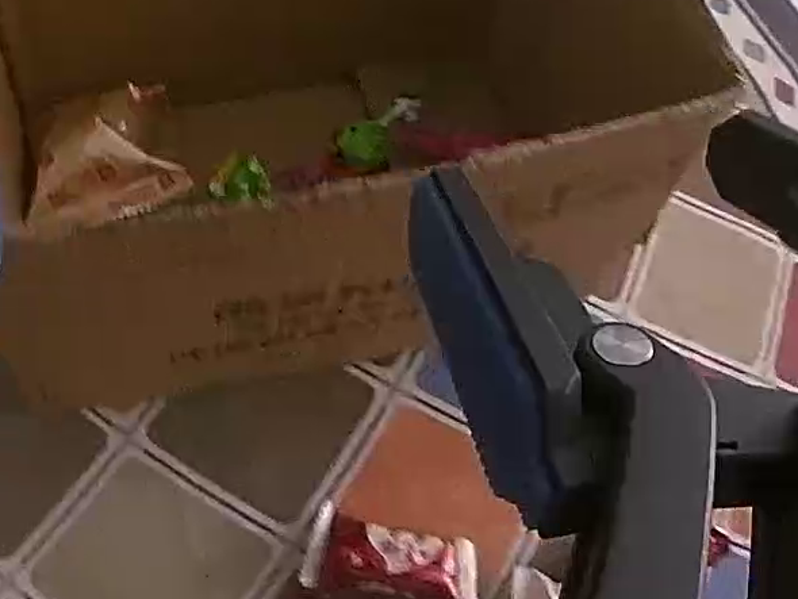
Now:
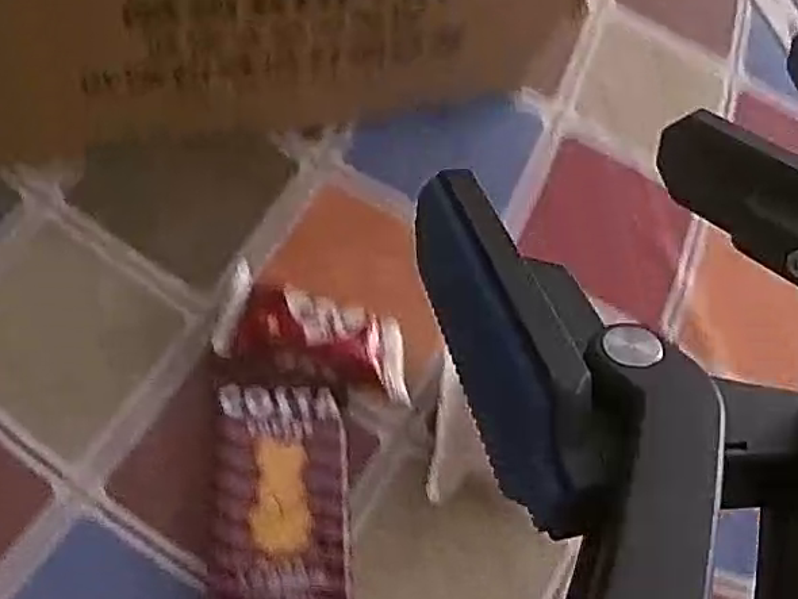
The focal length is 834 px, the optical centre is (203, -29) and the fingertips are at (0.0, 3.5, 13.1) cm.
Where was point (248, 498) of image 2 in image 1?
out of view
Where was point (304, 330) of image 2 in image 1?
[386, 562]
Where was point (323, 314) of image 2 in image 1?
[403, 545]
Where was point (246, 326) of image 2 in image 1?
[331, 560]
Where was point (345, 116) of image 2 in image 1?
[419, 343]
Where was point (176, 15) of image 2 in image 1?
[266, 309]
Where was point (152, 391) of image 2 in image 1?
out of view
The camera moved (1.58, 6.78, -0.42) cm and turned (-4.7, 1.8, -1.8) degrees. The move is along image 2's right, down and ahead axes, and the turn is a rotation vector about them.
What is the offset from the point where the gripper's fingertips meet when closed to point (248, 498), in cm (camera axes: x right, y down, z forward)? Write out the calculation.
Same point in image 1: out of view, so can't triangulate
Depth ≈ 21.5 cm
Right of the camera ≈ 1.4 cm
Down from the camera ≈ 15.9 cm
Offset = (right, down, depth) - fingertips = (1.4, 15.9, 21.5) - (0.0, 3.5, 13.1) = (1.4, 12.4, 8.4) cm
Between the fingers? no
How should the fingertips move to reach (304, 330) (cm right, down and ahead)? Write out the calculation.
Same point in image 1: (386, 562)
Lens distortion: too large to triangulate
Depth ≈ 24.3 cm
Right of the camera ≈ 3.2 cm
Down from the camera ≈ 11.3 cm
Offset = (right, down, depth) - fingertips = (3.2, 11.3, 24.3) - (0.0, 3.5, 13.1) = (3.2, 7.8, 11.2) cm
Between the fingers? no
